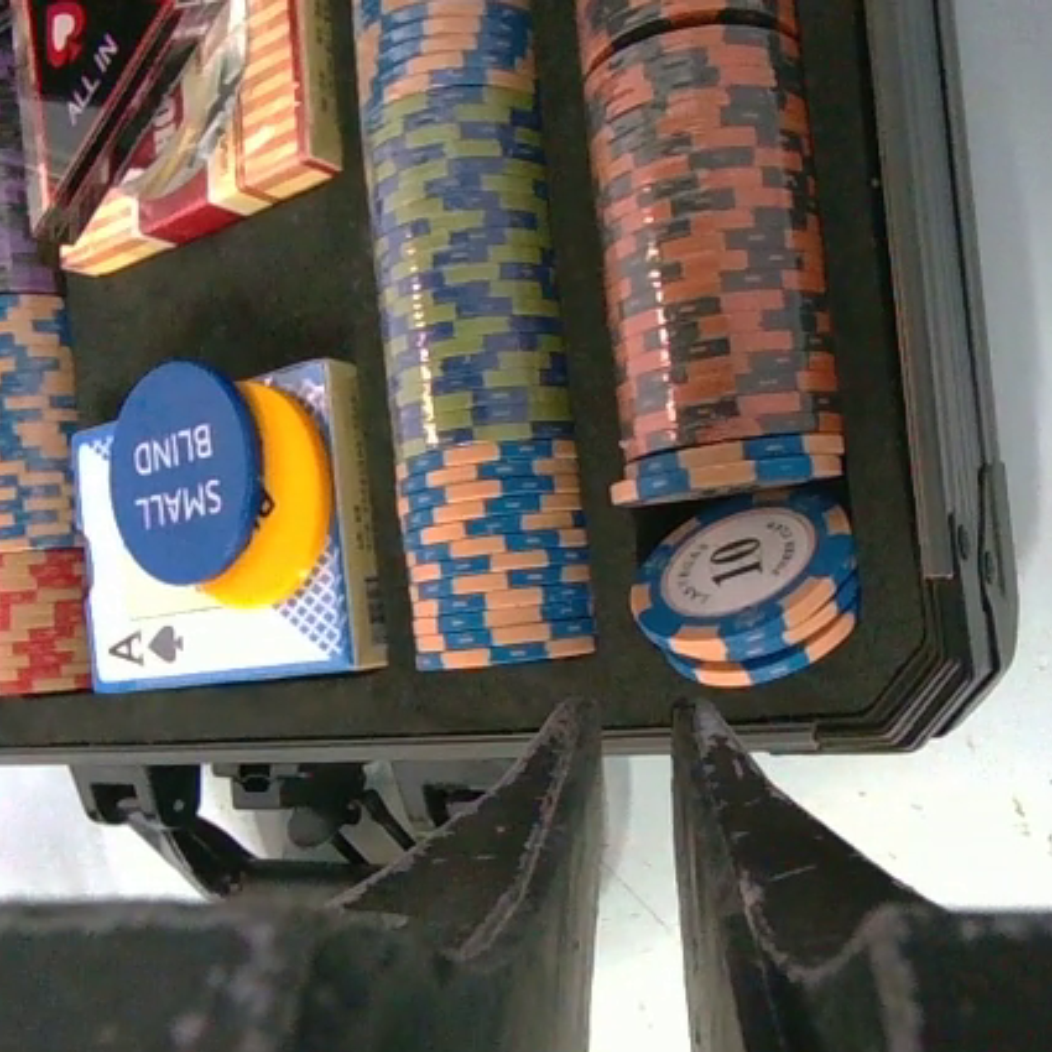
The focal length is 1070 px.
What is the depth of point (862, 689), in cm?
17.3
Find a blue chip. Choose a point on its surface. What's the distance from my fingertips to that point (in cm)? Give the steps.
Where the fingertips would meet: at (636, 721), depth ~ 14.9 cm
Blue chip: at (181, 469), depth ~ 23.0 cm
Ahead = object depth - fingertip depth = 23.0 - 14.9 = 8.1 cm
Right of the fingertips ~ -9.9 cm
Down from the fingertips ~ -4.5 cm
Straight-line distance = sqrt(ahead**2 + right**2 + down**2) = sqrt(8.1**2 + (-9.9)**2 + (-4.5)**2) = 13.6 cm
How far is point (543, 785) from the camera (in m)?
0.11
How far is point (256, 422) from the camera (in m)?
0.22
